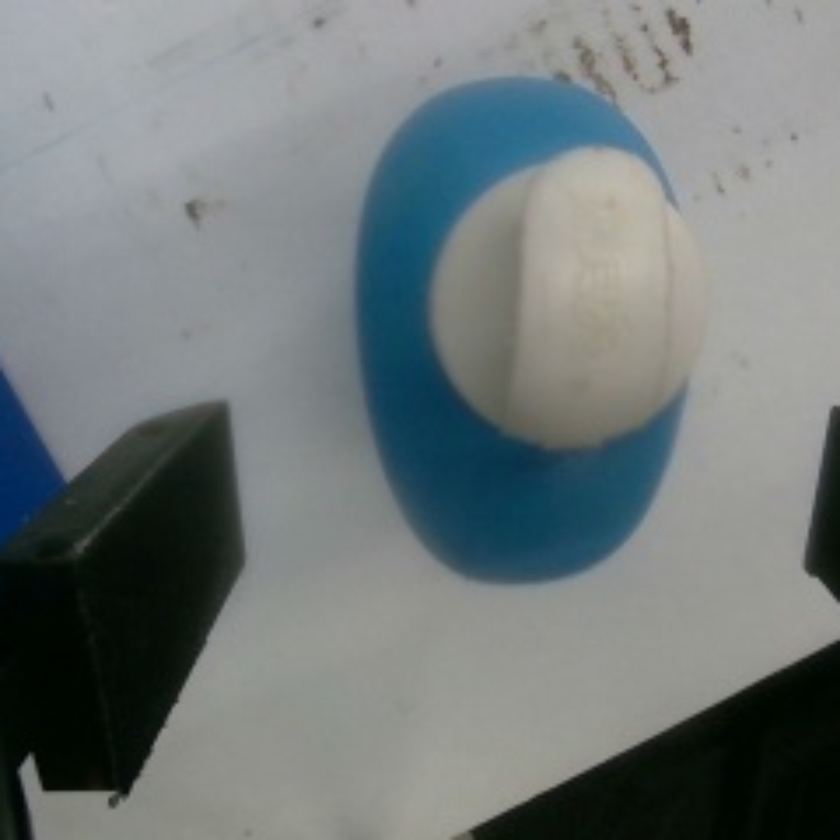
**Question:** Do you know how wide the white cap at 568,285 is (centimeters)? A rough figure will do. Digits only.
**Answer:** 3

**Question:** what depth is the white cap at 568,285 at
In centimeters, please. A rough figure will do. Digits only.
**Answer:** 8

